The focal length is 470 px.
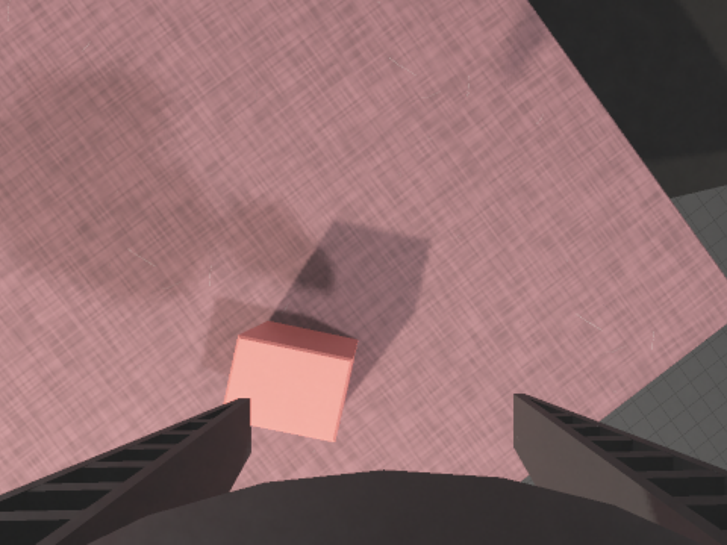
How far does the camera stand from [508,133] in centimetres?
31.5

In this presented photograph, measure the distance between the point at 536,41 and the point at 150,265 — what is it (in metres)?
0.299

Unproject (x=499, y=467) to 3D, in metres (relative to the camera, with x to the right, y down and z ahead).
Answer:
(0.093, 0.133, 0.317)

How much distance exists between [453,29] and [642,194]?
171mm

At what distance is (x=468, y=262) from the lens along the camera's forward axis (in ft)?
1.039

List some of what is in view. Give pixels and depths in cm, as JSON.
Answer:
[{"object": "block", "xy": [293, 379], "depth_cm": 25.1}]

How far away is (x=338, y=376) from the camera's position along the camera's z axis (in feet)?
0.822

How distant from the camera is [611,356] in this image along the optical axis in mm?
314

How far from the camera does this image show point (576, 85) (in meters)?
0.313

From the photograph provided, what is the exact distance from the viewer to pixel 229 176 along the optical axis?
0.321 m

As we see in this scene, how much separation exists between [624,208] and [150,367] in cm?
33.7

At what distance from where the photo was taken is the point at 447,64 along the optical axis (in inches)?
12.43

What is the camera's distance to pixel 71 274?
325 mm

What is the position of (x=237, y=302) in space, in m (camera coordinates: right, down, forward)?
(-0.083, 0.020, 0.322)

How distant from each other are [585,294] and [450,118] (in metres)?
0.151
